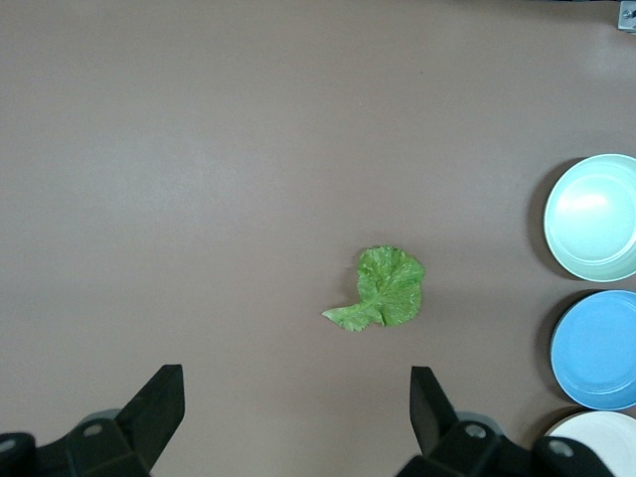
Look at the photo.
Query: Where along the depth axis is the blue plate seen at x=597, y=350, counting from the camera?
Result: 627 millimeters
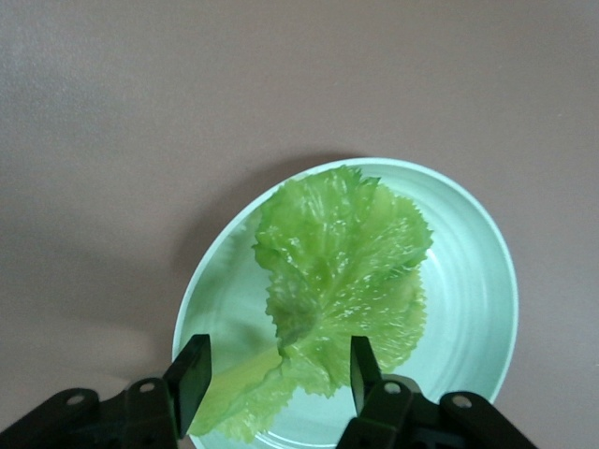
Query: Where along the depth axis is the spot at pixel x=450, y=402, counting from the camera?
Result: 104 millimeters
